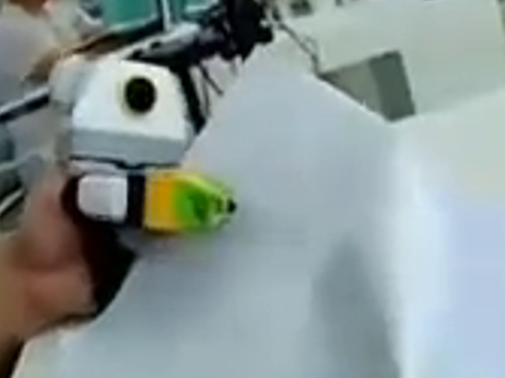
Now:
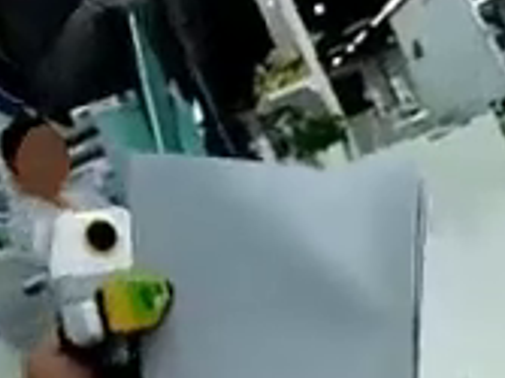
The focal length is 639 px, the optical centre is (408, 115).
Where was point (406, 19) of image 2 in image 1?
out of view
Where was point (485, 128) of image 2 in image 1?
out of view
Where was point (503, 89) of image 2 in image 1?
out of view
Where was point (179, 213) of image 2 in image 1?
moved
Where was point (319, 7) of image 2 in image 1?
out of view
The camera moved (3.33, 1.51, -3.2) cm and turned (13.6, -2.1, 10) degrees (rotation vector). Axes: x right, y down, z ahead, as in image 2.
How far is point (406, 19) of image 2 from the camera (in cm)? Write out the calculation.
Same point in image 1: out of view, so can't triangulate
Estimated depth ~ 316.0 cm
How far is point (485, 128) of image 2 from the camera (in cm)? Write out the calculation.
Same point in image 1: out of view, so can't triangulate
Estimated depth ~ 215.1 cm
